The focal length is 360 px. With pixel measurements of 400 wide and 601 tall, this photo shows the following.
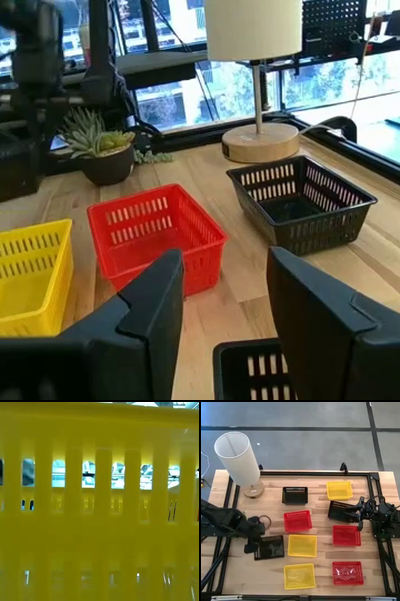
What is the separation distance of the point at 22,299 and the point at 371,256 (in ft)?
1.19

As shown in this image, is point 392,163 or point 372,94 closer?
point 392,163

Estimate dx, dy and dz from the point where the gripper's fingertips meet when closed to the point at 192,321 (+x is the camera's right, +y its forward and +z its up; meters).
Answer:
(-0.015, 0.206, -0.088)

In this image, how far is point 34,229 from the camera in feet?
1.25

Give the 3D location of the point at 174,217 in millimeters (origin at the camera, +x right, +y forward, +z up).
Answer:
(-31, 445, -21)

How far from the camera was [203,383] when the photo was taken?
259mm

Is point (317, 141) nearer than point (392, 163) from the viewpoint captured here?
No

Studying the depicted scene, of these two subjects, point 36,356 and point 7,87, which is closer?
point 36,356

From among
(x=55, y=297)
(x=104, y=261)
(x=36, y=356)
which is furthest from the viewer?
(x=104, y=261)

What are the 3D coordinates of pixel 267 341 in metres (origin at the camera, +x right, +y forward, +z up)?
(0.041, 0.220, -0.087)

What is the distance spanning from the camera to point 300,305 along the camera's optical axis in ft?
0.26

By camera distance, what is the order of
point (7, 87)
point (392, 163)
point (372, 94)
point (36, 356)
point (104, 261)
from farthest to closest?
point (372, 94) → point (392, 163) → point (7, 87) → point (104, 261) → point (36, 356)

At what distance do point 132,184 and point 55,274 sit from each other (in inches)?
12.61

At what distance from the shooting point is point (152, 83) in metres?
1.09

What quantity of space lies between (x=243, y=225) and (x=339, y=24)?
284.5 cm

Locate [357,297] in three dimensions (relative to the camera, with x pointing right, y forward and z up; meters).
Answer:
(0.032, 0.074, -0.020)

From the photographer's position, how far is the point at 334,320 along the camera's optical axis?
0.217ft

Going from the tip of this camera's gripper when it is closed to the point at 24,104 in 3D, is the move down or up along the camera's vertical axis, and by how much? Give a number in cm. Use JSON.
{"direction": "up", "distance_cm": 14.5}

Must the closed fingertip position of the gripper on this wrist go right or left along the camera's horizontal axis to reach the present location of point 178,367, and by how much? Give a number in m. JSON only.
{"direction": "left", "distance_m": 0.025}

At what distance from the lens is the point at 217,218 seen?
18.72 inches

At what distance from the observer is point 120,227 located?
43.2 centimetres

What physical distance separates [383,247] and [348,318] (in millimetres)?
358

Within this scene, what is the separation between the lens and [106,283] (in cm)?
37.5

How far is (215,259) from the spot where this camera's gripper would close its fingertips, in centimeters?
22.6

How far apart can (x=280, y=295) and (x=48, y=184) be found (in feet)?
2.13

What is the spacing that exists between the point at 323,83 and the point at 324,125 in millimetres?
3032

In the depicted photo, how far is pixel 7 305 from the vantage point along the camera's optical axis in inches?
14.23
